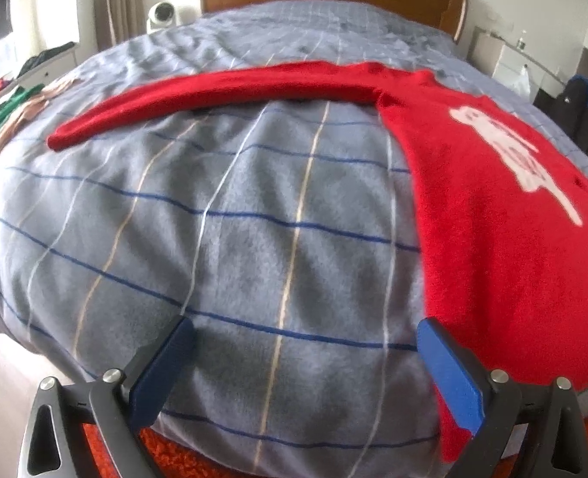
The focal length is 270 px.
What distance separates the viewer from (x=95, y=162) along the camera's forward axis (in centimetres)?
14.5

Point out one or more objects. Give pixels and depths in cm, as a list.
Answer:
- grey checked bedcover [219, 224]: 12.8 cm
- red sweater [500, 224]: 13.2 cm

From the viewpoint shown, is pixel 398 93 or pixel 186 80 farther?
pixel 398 93

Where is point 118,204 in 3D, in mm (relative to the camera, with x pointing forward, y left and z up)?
(128, 101, 20)

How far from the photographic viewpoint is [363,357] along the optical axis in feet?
0.346

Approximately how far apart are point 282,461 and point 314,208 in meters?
0.126

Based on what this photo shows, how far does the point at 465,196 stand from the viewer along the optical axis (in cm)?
14.0

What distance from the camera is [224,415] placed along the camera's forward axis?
0.303 feet

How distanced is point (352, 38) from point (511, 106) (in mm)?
511

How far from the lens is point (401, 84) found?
290 millimetres

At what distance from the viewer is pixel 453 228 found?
12.9 centimetres

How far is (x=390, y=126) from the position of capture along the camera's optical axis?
0.623 ft

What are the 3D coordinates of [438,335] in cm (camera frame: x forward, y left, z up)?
(8.7, -5.6, -3.7)

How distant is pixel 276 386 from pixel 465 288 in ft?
0.337

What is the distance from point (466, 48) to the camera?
1.291m

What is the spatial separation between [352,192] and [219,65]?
299mm

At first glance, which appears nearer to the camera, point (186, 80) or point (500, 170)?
point (500, 170)

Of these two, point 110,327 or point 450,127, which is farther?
point 450,127
